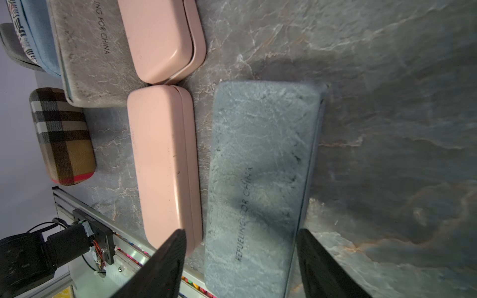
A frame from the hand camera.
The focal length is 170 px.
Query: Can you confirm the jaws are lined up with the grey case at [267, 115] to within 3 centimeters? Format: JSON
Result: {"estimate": false}
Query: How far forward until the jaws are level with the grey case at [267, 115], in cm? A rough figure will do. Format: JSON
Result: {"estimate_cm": 3}
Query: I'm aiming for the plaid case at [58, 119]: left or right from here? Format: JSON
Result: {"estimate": "left"}
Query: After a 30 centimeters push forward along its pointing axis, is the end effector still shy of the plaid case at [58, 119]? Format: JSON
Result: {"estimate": false}
